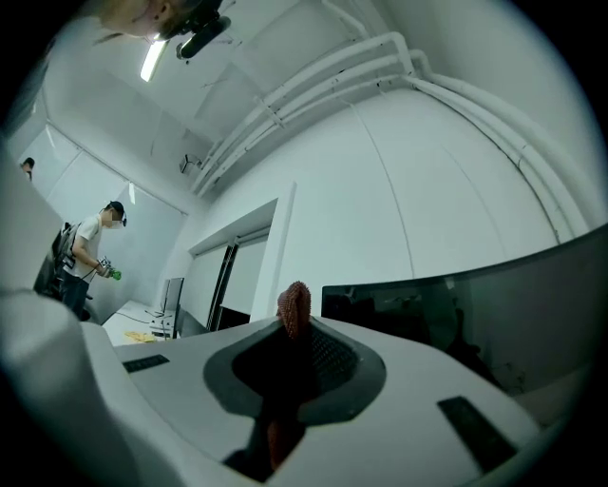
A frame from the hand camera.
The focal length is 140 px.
Input: The red cloth — how wide is it in reality? I need it in m. Number only.
Output: 0.022
